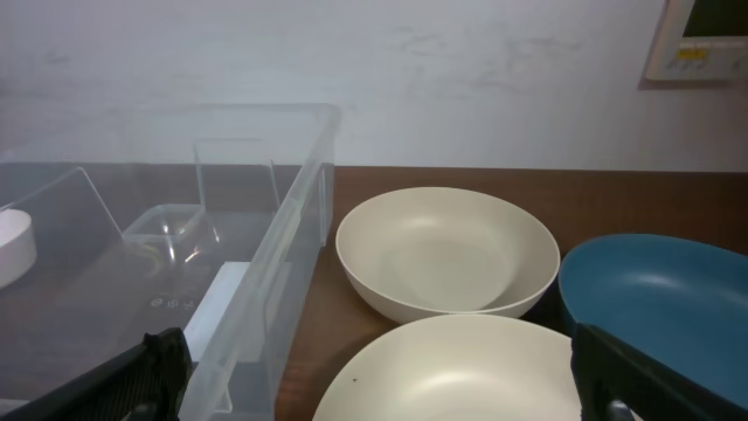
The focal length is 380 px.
Say someone nudges the blue plate @ (656, 287) straight toward the middle of the picture. Would it slide right or left?
Answer: left
Suppose the image is mirrored across its vertical midline. Is the blue plate @ (656, 287) then right or left of centre?
Answer: left
